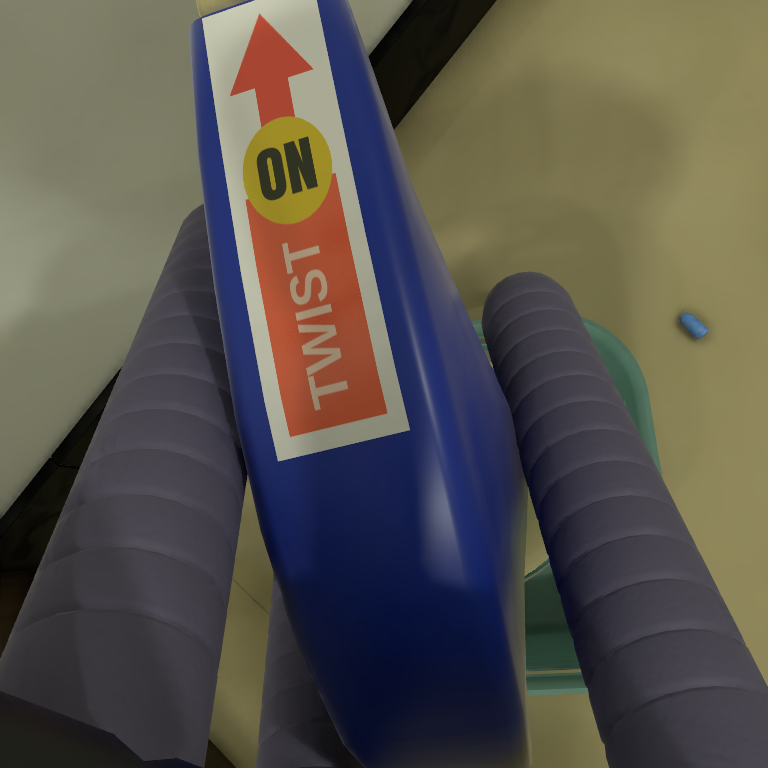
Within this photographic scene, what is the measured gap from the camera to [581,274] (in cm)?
52.9

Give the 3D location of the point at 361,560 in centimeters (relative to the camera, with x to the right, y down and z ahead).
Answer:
(-0.2, 1.7, 7.0)

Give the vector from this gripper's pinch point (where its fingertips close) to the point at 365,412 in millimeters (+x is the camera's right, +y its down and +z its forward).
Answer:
(3, 13, -71)

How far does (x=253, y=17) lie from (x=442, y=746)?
84 mm

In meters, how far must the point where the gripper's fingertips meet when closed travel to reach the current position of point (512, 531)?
0.065

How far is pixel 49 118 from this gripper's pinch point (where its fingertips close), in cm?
28.1

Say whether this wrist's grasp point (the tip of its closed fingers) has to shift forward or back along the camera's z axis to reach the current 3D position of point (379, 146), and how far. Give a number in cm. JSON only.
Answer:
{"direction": "back", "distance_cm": 6.5}

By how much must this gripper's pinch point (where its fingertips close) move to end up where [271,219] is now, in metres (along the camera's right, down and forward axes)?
(-0.007, -0.007, -0.066)

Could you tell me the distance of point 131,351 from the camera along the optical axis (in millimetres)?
85

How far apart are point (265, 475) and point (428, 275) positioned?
0.089 ft

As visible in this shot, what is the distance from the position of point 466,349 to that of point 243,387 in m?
0.029

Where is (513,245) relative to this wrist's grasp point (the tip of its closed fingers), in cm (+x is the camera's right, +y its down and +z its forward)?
(10.4, -9.5, 40.4)

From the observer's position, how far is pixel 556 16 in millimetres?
573

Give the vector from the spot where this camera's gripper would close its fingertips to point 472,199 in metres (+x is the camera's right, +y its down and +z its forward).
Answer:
(0.074, -0.134, 0.419)

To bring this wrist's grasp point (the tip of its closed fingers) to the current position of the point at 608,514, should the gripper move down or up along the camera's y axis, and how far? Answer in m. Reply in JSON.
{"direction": "down", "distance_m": 0.025}

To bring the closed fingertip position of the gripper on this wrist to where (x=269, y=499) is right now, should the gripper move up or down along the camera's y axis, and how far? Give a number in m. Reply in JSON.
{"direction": "down", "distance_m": 0.022}

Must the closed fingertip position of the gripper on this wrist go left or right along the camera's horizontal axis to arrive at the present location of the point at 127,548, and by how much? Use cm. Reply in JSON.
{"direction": "left", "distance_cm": 1.6}

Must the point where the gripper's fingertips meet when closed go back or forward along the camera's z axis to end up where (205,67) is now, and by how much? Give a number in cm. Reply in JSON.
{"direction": "back", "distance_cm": 5.9}

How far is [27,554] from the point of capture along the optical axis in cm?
54.2

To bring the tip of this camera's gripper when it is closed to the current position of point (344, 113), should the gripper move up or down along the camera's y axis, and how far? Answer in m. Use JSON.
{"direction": "up", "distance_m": 0.018}
